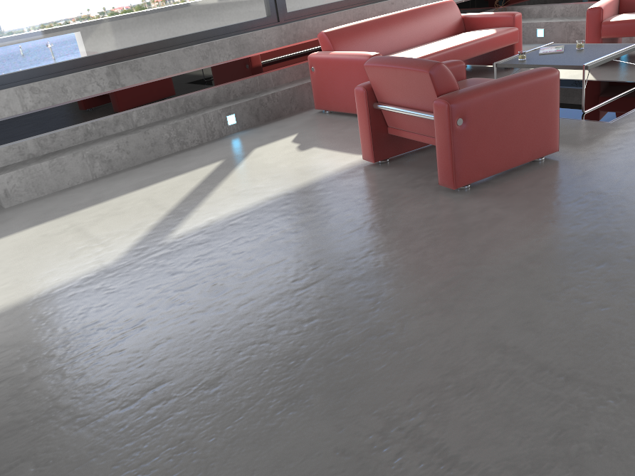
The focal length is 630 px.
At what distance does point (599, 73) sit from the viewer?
7.04 meters

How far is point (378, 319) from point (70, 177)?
4.08 metres

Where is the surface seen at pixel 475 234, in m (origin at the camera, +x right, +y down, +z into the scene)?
(0.94, -0.02, 3.78)

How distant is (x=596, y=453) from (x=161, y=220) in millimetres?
3520

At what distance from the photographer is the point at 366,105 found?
197 inches

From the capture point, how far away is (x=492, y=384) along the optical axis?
8.23 feet

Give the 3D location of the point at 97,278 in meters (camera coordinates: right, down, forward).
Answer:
(-1.40, 0.26, 3.99)

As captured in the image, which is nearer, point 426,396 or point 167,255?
point 426,396

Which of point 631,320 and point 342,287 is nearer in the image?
point 631,320

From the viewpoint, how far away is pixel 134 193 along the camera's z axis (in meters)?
5.54

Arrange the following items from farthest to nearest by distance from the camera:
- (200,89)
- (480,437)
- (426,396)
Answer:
1. (200,89)
2. (426,396)
3. (480,437)

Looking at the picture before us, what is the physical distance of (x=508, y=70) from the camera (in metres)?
7.89

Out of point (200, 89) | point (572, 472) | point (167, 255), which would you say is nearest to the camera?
point (572, 472)

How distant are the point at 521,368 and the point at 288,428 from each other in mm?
971

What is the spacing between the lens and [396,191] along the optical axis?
4636mm

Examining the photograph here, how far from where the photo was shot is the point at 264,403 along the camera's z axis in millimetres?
2603

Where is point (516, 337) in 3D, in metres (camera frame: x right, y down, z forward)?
(0.87, 0.44, 2.77)

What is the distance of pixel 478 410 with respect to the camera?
2382mm

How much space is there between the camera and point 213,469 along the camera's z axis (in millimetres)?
2296

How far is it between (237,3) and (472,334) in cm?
562

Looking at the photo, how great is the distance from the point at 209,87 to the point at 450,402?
5.46 metres

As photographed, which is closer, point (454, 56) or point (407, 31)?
point (454, 56)

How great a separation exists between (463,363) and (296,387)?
711 millimetres
